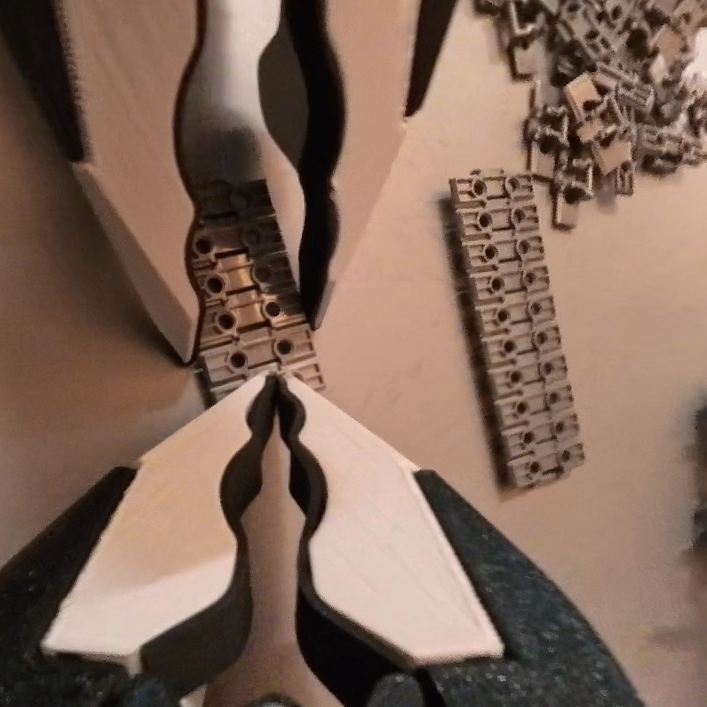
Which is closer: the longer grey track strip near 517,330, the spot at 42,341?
the spot at 42,341

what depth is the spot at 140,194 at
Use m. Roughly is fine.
0.11 metres

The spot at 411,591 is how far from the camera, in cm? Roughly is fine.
7 centimetres

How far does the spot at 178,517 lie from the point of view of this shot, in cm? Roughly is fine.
8 centimetres

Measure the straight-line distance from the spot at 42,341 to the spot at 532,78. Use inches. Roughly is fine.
9 inches

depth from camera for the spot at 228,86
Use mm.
170 millimetres

